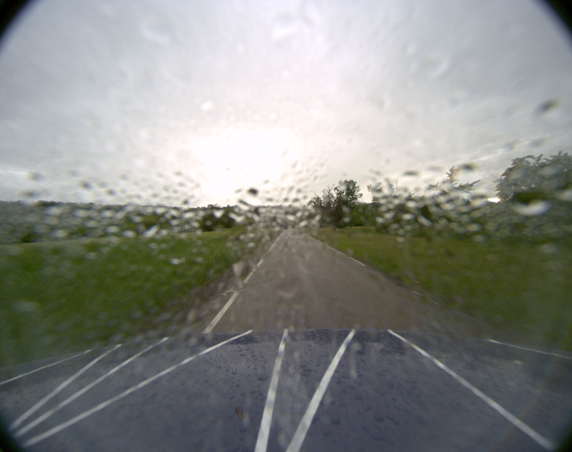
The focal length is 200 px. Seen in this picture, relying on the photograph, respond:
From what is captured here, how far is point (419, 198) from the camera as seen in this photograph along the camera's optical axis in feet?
93.0

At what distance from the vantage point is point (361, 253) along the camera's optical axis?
30.9 feet

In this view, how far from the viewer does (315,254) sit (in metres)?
13.1

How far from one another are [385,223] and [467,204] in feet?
27.9

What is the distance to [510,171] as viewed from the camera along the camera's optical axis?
848 inches

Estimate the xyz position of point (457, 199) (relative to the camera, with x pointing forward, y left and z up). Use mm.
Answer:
(27809, -23585, 3958)

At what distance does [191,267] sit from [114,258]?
18.3 feet

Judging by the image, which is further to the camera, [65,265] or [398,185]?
[398,185]

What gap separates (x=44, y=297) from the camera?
3738 mm

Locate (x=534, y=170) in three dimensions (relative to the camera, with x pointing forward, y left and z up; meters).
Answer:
(20.85, -25.63, 5.95)

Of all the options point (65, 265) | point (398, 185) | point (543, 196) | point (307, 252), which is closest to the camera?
point (65, 265)

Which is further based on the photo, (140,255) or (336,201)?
(336,201)

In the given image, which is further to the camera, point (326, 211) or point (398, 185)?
point (326, 211)

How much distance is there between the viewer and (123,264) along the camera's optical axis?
775cm

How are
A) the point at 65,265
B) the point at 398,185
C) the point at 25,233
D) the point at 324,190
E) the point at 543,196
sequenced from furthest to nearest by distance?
the point at 25,233 > the point at 324,190 > the point at 398,185 > the point at 543,196 > the point at 65,265

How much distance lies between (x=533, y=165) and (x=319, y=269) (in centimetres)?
2948

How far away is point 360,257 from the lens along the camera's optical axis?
1031cm

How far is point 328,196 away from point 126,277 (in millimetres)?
34295

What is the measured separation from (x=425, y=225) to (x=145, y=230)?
69.0 meters

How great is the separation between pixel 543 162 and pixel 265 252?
2886 cm

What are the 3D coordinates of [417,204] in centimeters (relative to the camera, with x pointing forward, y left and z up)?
(2871, -1867, 332)

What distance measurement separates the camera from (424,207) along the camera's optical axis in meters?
27.8

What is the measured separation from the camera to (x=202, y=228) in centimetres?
7676
